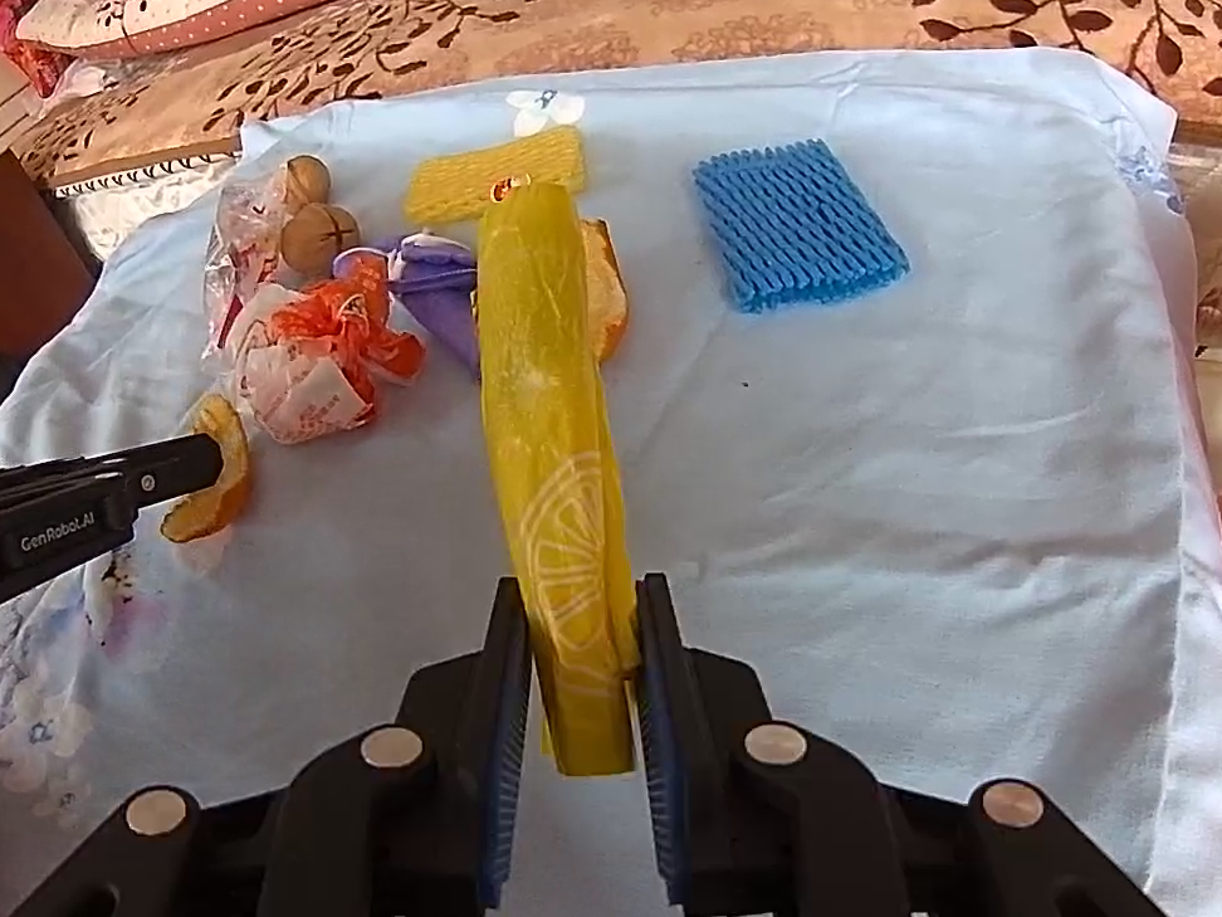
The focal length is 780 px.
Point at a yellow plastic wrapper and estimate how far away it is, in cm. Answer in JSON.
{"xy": [555, 435], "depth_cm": 11.3}
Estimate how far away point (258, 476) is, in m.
0.25
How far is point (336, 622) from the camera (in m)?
0.20
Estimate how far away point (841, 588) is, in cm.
16.6
